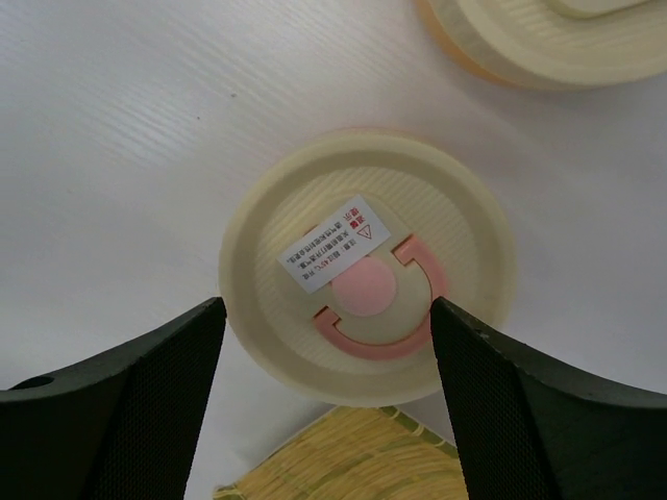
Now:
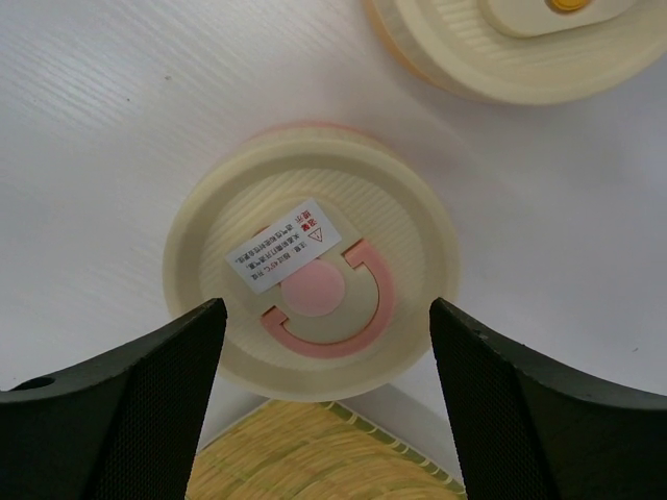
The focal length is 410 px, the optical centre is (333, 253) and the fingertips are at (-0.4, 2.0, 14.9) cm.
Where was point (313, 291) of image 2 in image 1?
[364, 290]
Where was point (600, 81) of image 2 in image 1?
out of view
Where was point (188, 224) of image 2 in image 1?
[241, 227]
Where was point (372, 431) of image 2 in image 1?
[440, 444]
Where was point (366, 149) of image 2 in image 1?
[414, 144]
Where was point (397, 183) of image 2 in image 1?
[448, 176]
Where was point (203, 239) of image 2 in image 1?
[256, 241]
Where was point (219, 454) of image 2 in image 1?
[284, 464]
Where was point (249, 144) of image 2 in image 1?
[301, 147]
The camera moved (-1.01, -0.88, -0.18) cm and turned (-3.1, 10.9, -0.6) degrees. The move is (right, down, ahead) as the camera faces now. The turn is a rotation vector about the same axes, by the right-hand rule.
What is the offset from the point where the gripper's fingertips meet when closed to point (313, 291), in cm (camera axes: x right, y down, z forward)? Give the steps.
Same point in image 1: (364, 290)
Lens distortion: small
Without the rotation = (364, 290) rotated by (3.1, -10.9, 0.6) degrees = (285, 268)
Shift in x = 285 - 313 = -28 px
Pixels from centre = 285 - 333 = -48 px
Depth = (focal length · move right - pixels from centre · move ahead) / shift = (410 · (-1.01) - (-48) · (-0.18)) / (-28) = (-414.1 - 8.64) / (-28) = -422.74 / (-28) = 15.1 cm
Right of the camera = (x - centre x) · depth / focal length = (313 - 333) · 15.1 / 410 = -0.7 cm
Down from the camera = (y - centre y) · depth / focal length = (291 - 253) · 15.1 / 410 = 1.4 cm
Offset = (right, down, depth) - fingertips = (-0.7, 1.4, 15.1) - (-0.4, 2.0, 14.9) = (-0.3, -0.6, 0.2) cm
If I closed now, would that point be between the fingertips? maybe
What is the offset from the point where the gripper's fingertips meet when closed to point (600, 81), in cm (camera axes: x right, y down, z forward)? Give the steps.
Same point in image 1: out of view, so can't triangulate
Depth ≈ 13.5 cm
Right of the camera ≈ 9.0 cm
Down from the camera ≈ -5.7 cm
Offset = (right, down, depth) - fingertips = (9.0, -5.7, 13.5) - (-0.4, 2.0, 14.9) = (9.4, -7.7, -1.4) cm
If I closed now, would that point be between the fingertips? no
